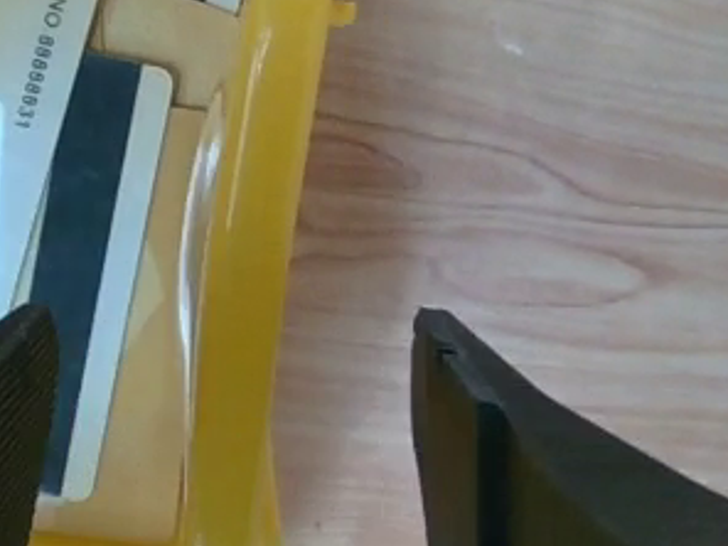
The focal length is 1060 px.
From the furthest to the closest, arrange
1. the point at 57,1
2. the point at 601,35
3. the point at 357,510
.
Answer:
the point at 357,510, the point at 601,35, the point at 57,1

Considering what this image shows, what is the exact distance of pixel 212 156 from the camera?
0.193 metres

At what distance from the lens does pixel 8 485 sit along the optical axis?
0.401ft

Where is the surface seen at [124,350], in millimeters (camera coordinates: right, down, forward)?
(-46, 15, 200)

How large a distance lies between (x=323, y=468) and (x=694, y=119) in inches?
4.08

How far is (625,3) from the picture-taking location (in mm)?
207

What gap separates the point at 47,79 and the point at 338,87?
56 mm

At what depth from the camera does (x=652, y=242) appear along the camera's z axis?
0.220m

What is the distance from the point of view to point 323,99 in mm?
207

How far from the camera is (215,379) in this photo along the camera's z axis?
0.458 ft

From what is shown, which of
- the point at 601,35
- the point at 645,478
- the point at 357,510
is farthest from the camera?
the point at 357,510

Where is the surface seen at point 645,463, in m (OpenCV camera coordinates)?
(0.024, 0.016, 0.096)

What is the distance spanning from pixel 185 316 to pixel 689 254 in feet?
0.336

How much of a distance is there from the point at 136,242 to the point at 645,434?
114 millimetres

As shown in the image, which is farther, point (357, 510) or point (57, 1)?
point (357, 510)

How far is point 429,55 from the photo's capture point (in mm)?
206

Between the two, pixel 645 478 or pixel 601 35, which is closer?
pixel 645 478

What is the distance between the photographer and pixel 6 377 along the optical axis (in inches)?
4.68

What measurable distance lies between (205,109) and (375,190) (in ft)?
0.130

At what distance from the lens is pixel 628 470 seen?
93 mm

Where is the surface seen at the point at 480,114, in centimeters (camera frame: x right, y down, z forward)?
(2.3, -3.2, 21.0)

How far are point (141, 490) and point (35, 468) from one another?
73 mm

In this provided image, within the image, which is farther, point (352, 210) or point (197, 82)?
point (352, 210)
